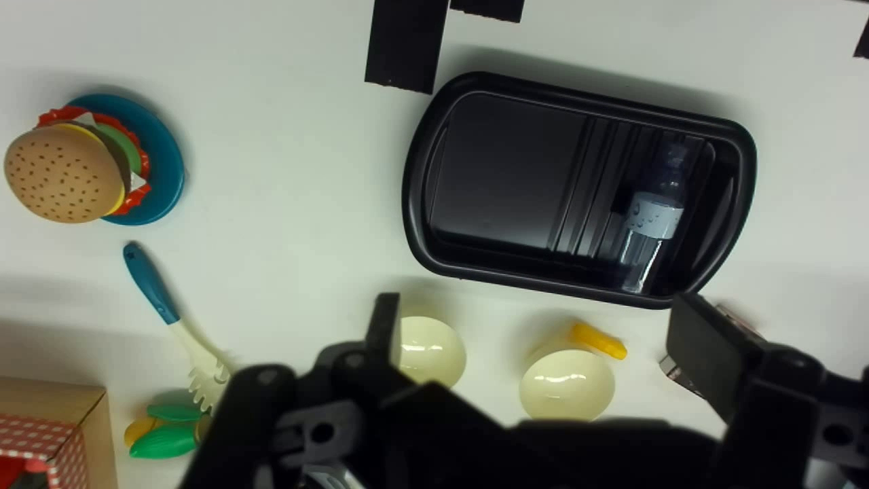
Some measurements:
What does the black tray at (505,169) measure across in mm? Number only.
150
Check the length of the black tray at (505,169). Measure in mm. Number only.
246
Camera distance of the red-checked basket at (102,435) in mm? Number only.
457
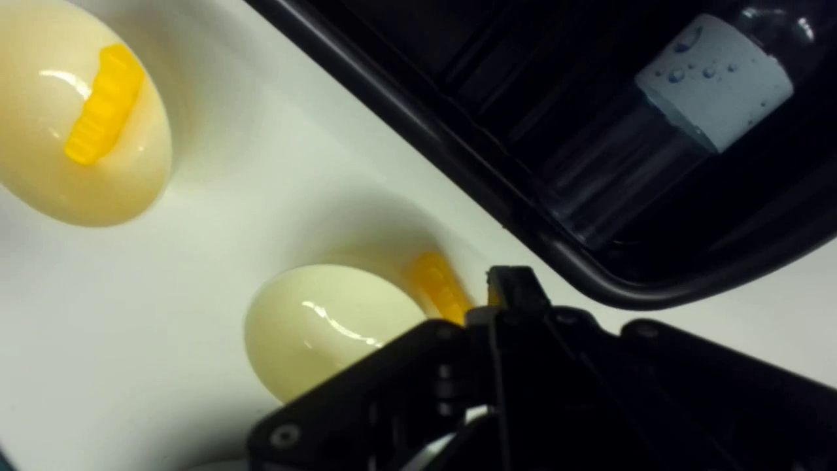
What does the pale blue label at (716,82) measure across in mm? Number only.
34
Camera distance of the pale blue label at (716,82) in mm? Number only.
132
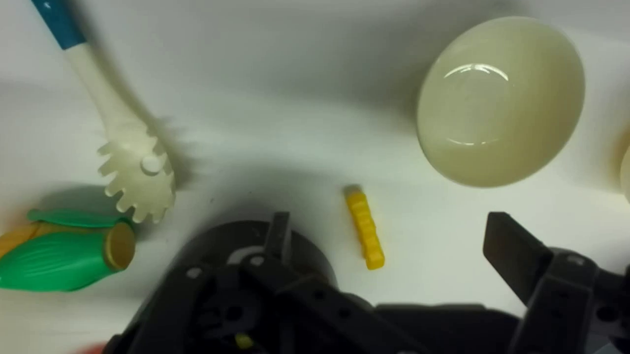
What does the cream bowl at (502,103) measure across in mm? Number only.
82
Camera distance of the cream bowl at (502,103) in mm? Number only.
198
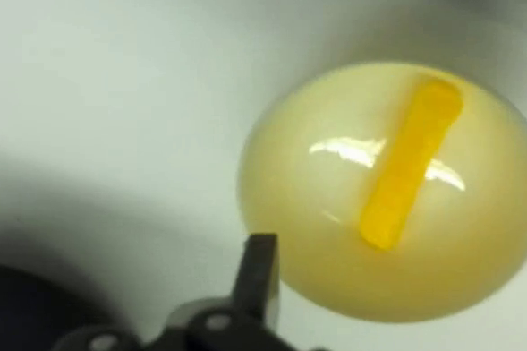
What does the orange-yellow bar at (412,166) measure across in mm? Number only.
14
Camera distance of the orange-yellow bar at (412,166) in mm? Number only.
191
